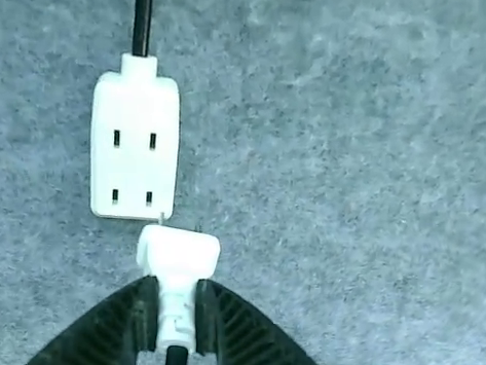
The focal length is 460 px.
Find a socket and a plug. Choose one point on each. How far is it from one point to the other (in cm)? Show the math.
Socket: at (134, 146), depth: about 15.8 cm
Plug: at (178, 252), depth: about 13.9 cm
Difference across the image: about 3.8 cm
Depth difference = 15.8 - 13.9 = 1.9 cm
Distance = sqrt(difference across the image^2 + depth difference^2) = sqrt(3.8^2 + 1.9^2) = 4.2 cm
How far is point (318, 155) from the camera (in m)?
0.179
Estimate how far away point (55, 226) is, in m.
0.192
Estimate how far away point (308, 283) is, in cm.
20.5
